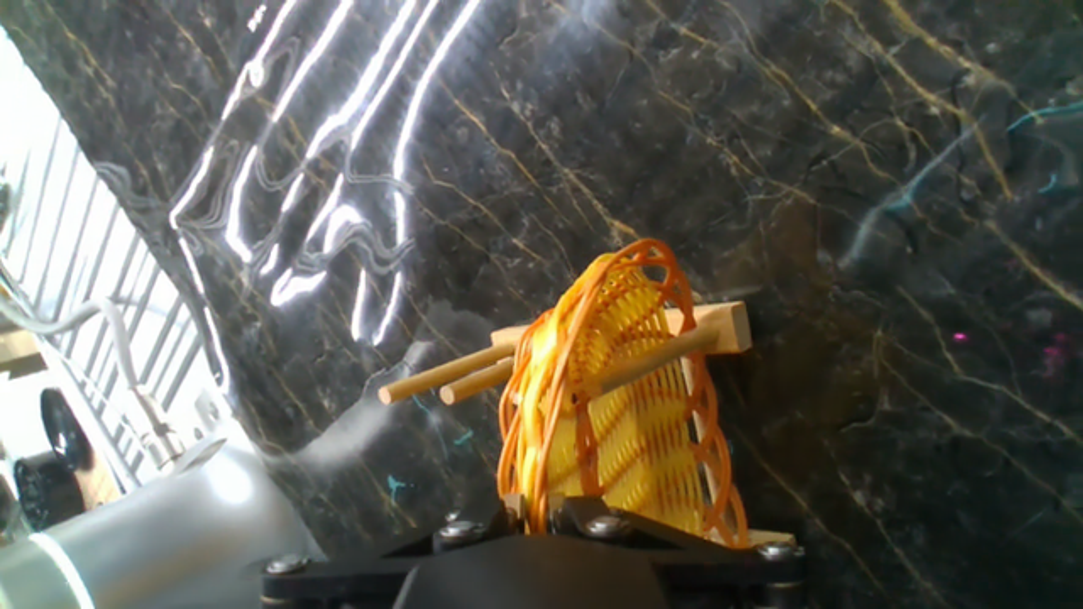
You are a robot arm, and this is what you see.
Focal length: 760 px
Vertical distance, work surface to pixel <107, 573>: 13.9 centimeters.
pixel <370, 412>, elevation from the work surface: 0.0 centimeters.
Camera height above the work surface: 33.0 centimeters.
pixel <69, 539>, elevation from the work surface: 14.8 centimeters.
